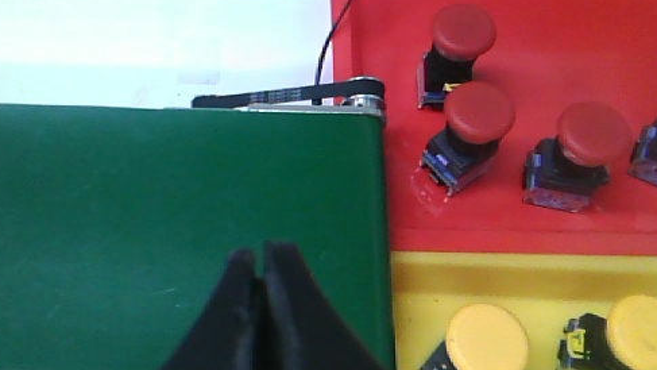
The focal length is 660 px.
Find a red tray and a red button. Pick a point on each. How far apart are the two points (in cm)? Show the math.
Red tray: pixel (588, 6), depth ≈ 49.8 cm
Red button: pixel (480, 112), depth ≈ 36.6 cm
Offset across the image ≈ 14.7 cm
Depth offset = 49.8 - 36.6 = 13.2 cm
Straight-line distance = √(offset across the image² + depth offset²) = √(14.7² + 13.2²) = 19.8 cm
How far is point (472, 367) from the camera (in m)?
0.302
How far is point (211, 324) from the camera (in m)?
0.086
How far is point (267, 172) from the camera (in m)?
0.362
